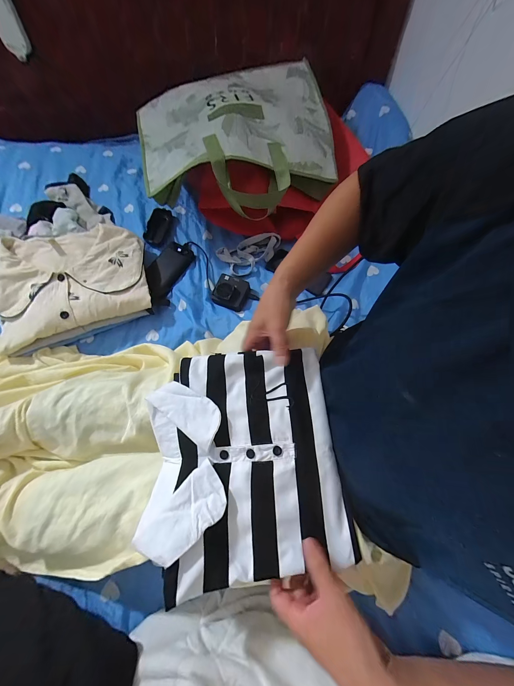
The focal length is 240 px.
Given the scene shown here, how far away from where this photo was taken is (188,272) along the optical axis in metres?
0.621

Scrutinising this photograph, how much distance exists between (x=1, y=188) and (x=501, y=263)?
109.0cm

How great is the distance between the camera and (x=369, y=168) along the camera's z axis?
31.1cm

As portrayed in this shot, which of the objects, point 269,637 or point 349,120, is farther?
point 349,120

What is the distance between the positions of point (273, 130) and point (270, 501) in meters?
0.755

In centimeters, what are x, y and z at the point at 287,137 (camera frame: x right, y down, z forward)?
(7.2, -48.5, 57.0)

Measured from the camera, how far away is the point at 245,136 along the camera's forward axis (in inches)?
20.60

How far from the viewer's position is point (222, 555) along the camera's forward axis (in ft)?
0.957

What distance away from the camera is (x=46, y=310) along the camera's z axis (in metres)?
0.488

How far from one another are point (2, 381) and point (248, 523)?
1.769 ft

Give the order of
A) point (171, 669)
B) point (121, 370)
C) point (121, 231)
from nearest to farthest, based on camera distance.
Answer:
point (171, 669) < point (121, 370) < point (121, 231)

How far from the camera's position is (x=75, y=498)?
375 millimetres

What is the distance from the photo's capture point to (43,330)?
19.11 inches

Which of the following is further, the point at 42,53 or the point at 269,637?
the point at 42,53

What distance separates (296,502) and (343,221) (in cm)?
38.0

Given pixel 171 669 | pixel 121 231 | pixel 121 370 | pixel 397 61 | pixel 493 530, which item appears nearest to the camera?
pixel 493 530

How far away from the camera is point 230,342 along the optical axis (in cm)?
48.7

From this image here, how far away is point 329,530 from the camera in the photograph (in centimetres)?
29.6

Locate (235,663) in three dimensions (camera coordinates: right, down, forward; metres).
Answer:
(-0.027, 0.405, 0.306)

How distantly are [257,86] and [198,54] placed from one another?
0.287m

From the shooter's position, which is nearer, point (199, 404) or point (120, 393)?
point (199, 404)

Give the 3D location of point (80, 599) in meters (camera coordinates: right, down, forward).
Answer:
(-0.273, 0.397, 0.375)

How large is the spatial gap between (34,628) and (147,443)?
0.240m
